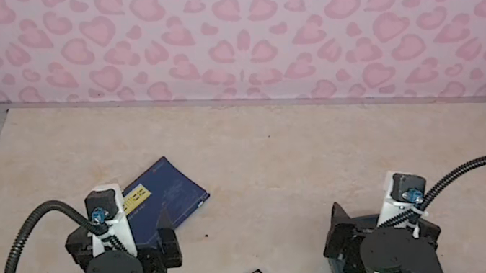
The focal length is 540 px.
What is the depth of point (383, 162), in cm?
112.8
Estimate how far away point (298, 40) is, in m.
1.14
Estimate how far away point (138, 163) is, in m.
1.13
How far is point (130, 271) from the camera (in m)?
0.56
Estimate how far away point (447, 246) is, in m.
1.00
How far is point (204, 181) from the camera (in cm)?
109.5
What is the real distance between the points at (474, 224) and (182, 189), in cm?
56.7
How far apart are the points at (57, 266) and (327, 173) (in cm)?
55.7
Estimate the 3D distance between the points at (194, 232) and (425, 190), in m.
0.50
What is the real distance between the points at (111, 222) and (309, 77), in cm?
72.1
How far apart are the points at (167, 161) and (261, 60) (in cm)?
30.2
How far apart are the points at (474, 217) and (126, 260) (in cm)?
76.3
